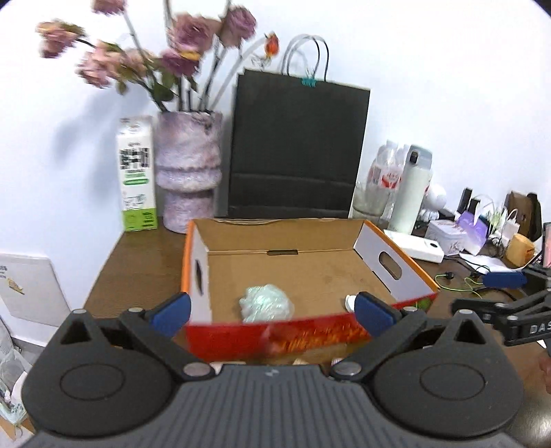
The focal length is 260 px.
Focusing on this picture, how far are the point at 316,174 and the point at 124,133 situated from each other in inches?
15.14

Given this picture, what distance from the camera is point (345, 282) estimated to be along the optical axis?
1.353 feet

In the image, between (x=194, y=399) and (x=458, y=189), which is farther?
(x=458, y=189)

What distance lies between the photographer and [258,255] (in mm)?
457

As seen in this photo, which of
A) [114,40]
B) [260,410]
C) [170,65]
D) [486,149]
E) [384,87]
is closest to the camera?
[260,410]

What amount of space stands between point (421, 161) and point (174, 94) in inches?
20.07

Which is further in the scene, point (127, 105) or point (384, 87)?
point (384, 87)

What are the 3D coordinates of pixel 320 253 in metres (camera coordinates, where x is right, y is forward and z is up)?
(0.090, 0.483, -0.044)

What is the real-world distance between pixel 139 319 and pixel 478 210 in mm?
792

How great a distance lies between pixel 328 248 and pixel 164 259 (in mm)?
308

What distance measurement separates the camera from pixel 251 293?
0.291 meters

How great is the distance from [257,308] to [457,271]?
47.6 centimetres

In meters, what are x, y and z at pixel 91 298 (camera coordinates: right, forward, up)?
(-0.268, 0.303, -0.101)

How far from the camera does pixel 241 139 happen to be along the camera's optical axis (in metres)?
0.444

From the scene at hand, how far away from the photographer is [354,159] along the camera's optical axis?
48.3 cm

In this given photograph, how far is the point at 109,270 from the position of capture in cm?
36.7

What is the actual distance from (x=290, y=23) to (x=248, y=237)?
47.7cm

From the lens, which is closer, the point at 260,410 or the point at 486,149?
the point at 260,410

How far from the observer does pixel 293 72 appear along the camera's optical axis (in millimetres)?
491

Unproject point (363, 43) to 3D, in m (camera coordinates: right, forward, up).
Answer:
(0.220, 0.471, 0.452)

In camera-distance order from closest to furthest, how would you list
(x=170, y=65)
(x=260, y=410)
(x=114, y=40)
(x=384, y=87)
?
(x=260, y=410), (x=170, y=65), (x=114, y=40), (x=384, y=87)

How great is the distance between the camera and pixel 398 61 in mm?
501

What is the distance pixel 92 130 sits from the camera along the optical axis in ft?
1.508
